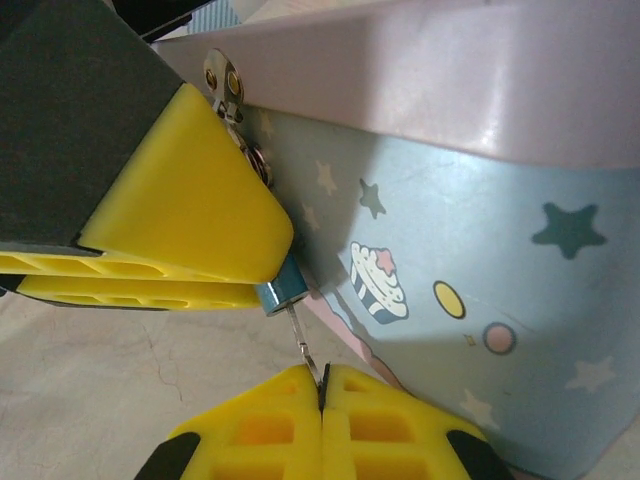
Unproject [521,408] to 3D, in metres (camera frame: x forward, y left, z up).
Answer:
(0.058, -0.031, -0.025)

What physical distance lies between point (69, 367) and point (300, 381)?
25.2 centimetres

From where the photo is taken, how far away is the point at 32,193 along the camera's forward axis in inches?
2.42

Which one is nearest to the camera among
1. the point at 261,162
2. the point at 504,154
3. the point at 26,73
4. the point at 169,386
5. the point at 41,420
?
the point at 504,154

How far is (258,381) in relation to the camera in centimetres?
18.0

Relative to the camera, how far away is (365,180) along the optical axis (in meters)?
0.06

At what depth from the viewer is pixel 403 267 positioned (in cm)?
6.3

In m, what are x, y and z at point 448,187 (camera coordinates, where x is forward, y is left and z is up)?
(0.049, -0.017, 0.007)

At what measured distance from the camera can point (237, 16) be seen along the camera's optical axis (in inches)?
25.21

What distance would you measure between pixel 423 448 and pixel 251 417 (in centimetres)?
3.0

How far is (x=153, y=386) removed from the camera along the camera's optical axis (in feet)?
0.70

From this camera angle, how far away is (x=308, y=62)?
0.06 meters

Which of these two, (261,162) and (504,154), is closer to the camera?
(504,154)

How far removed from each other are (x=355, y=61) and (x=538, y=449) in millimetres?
64

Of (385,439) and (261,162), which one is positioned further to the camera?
(261,162)

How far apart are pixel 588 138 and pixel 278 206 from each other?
0.06m

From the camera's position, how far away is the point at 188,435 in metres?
0.06

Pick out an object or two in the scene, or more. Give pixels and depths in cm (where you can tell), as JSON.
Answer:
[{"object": "padlock", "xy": [281, 293], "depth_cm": 9.0}, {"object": "thin silvery key", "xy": [303, 348]}]
